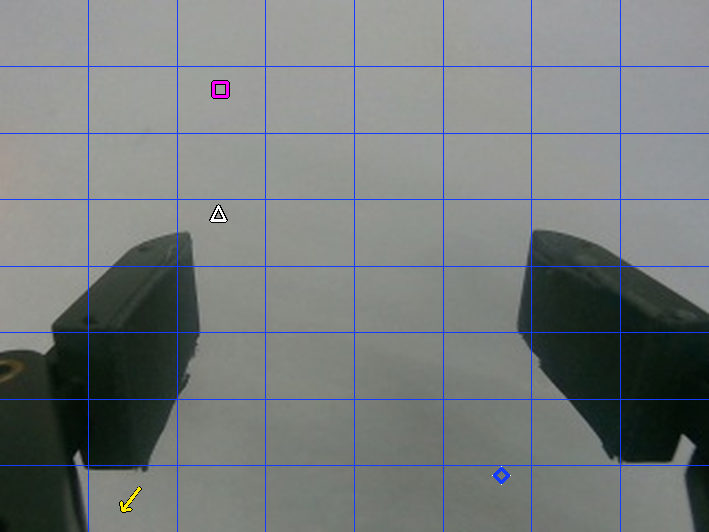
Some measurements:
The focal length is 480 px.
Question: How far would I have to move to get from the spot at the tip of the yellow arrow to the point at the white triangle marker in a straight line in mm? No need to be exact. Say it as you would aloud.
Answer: Eighty-eight millimetres

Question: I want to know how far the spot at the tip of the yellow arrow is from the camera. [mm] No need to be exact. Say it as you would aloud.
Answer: One hundred eleven millimetres

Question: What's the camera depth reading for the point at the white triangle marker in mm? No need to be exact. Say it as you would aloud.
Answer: One hundred fifty-four millimetres

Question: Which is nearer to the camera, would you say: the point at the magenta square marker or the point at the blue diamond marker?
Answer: The point at the blue diamond marker

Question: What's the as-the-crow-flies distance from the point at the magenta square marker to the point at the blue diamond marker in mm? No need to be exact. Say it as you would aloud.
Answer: One hundred sixty millimetres

